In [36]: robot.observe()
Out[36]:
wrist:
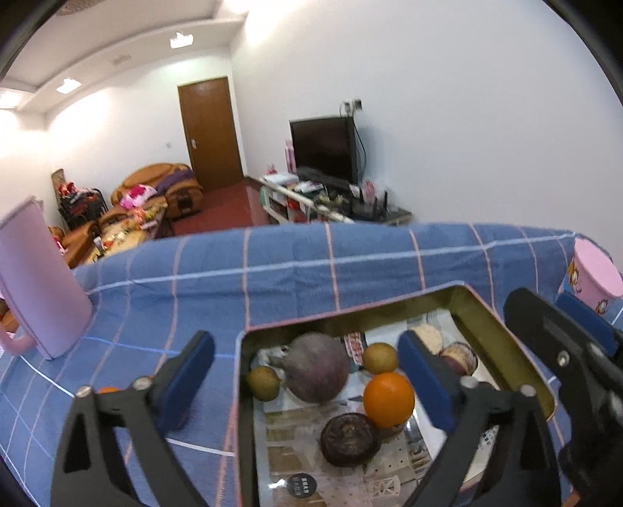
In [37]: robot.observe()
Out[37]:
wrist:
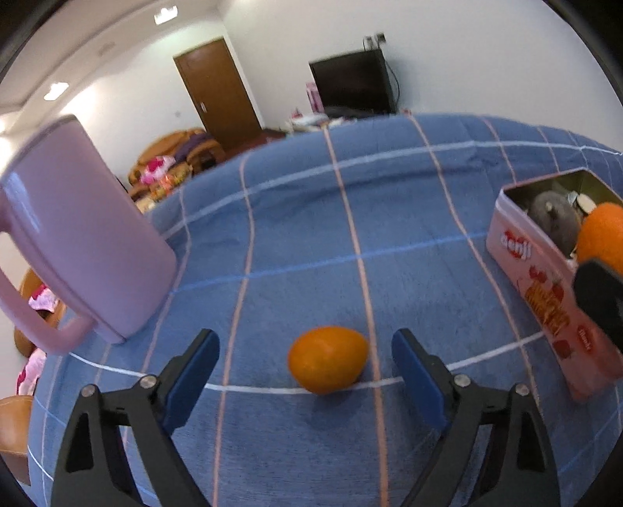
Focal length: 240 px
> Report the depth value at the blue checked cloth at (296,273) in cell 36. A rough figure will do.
235 millimeters
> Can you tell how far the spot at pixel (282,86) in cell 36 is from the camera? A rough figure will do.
1941 millimeters
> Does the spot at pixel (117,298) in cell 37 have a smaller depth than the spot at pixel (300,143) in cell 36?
yes
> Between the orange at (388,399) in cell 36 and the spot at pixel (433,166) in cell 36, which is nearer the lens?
the orange at (388,399) in cell 36
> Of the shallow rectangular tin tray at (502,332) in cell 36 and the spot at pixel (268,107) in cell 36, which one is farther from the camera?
the spot at pixel (268,107) in cell 36
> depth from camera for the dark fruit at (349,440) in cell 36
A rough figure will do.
114 millimeters
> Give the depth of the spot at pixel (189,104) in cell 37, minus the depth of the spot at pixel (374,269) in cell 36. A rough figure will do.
2650 millimeters
